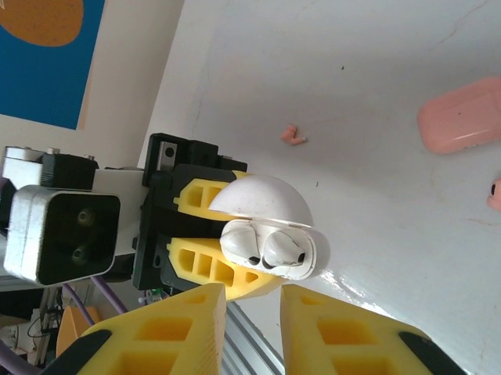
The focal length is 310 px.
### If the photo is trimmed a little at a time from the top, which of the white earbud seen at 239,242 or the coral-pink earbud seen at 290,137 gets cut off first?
the coral-pink earbud

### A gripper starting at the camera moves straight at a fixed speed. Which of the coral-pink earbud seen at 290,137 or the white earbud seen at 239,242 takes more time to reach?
the coral-pink earbud

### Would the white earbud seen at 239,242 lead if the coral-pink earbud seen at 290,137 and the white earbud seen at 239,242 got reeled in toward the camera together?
yes

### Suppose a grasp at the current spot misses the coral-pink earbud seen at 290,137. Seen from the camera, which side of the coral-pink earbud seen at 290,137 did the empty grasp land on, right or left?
left

